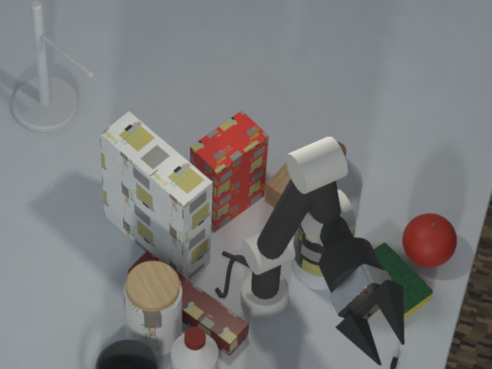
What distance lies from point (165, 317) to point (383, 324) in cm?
34.7

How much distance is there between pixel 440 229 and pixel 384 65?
37.0cm

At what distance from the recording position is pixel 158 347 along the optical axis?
268.8 centimetres

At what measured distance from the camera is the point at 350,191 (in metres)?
2.59

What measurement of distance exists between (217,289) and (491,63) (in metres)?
0.62

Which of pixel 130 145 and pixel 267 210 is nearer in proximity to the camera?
pixel 130 145

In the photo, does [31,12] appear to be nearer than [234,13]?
Yes

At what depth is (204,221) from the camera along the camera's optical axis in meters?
2.69

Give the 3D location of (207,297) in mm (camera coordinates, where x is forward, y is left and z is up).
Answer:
(2731, 57, -166)

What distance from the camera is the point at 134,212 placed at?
2750mm

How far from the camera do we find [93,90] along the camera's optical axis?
9.759 feet

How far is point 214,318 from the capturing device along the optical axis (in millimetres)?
2712

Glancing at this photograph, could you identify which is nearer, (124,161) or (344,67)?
(124,161)

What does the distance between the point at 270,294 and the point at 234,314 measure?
62mm

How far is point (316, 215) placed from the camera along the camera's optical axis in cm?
243.9

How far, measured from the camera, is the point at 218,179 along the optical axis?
2.72 m

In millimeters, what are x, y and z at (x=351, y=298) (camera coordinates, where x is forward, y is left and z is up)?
(2382, -136, -146)
